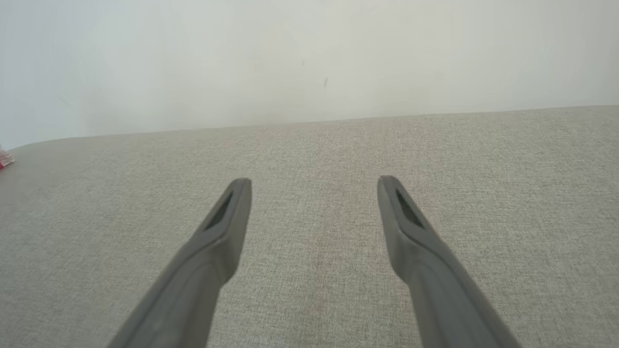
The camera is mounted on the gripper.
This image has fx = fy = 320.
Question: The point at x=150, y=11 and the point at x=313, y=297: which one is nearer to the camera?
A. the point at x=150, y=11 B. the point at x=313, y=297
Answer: B

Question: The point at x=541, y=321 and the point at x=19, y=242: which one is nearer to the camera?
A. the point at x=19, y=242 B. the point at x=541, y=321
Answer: B

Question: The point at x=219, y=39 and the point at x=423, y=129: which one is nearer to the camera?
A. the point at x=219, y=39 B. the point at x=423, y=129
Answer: B

